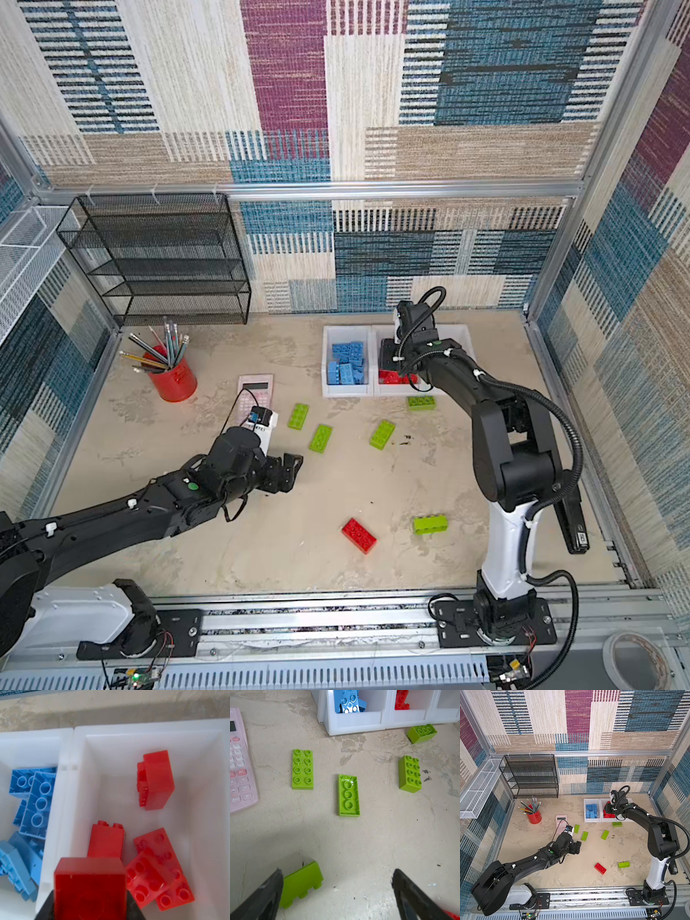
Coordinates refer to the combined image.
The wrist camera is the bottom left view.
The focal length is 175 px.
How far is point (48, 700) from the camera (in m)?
0.271
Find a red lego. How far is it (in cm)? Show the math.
Position in the image: (90, 909)
Edges: (53, 909), (126, 909)
Size in pixels = 126 - 53 = 73 px
Real size: about 3.0 cm
Distance = focal length * real size / size in pixels = 175 * 3.0 / 73 = 7.2 cm
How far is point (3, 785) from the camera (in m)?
0.220
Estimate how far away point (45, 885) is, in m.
0.128
